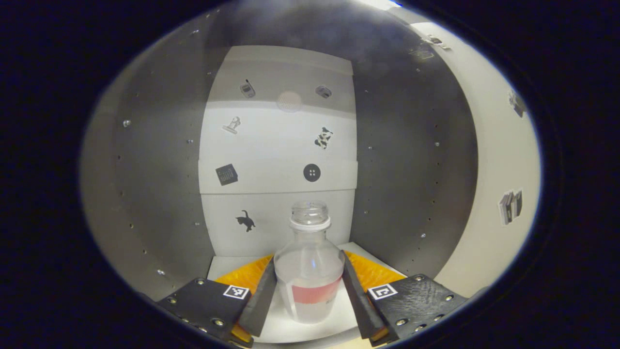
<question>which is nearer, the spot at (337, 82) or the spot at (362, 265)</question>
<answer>the spot at (362, 265)</answer>
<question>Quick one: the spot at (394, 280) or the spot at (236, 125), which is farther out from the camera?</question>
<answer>the spot at (236, 125)</answer>
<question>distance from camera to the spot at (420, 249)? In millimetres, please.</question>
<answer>185 millimetres</answer>
